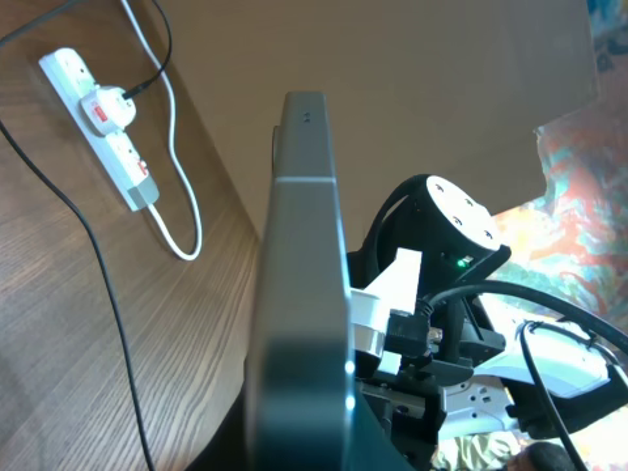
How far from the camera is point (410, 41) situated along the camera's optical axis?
824 millimetres

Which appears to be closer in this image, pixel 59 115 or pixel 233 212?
pixel 59 115

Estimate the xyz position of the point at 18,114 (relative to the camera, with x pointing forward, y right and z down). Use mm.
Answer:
(406, -292, -120)

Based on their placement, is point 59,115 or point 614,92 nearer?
point 59,115

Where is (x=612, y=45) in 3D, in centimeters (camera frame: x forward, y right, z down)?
(222.3, 154.3, -98.4)

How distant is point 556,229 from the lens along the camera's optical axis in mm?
2522

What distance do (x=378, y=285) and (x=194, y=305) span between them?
0.482m

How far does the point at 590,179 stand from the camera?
95.74 inches

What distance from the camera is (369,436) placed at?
0.221 ft

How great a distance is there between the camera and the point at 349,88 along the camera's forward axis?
860 mm

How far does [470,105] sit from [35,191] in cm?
78.5

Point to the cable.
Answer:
[105,275]

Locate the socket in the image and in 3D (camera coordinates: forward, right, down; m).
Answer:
[128, 166], at (0.522, -0.232, -0.086)

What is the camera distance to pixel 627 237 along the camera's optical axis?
2.521 metres

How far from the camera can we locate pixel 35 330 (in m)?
0.342

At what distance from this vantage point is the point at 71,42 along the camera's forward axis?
53.7 centimetres

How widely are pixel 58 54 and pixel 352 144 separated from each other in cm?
57.7

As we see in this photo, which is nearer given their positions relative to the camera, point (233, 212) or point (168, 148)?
point (168, 148)

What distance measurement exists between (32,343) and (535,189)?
3.151 ft
